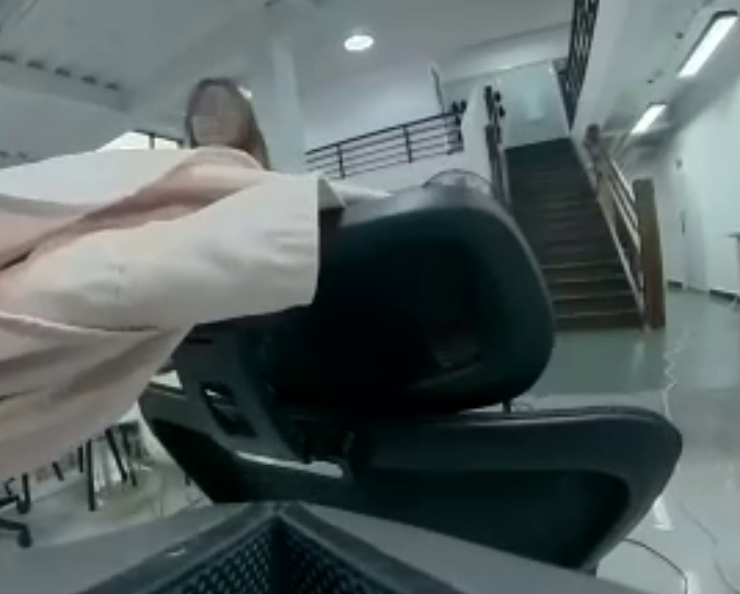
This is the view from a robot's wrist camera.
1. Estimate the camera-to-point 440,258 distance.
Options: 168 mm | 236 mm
236 mm
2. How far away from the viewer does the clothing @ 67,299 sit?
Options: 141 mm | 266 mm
141 mm
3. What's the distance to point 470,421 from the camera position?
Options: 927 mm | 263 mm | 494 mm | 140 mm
263 mm
